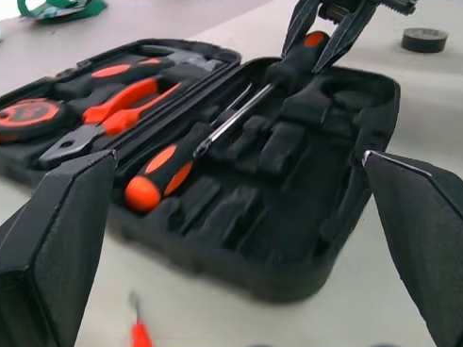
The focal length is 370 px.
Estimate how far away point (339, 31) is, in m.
0.299
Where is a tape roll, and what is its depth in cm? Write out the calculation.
Position in the image: (424, 38)
Opposite edges: (402, 38), (445, 42)
Span in pixels = √((445 - 402)² + (42 - 38)²) = 43 px
True span ≈ 4.9 cm
Distance = focal length × true span / span in pixels = 370 × 4.9 / 43 = 42.2 cm
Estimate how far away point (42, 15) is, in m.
0.586
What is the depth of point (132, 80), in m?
0.337
